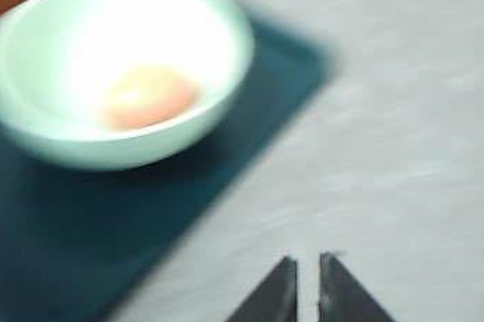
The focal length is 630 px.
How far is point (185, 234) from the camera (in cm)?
34.7
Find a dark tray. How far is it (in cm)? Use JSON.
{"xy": [41, 241], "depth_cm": 33.0}
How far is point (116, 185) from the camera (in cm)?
36.0
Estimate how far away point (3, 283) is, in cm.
31.1
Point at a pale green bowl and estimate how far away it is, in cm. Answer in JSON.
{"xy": [45, 63], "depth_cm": 37.7}
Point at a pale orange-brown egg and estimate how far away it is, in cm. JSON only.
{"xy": [150, 94], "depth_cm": 35.9}
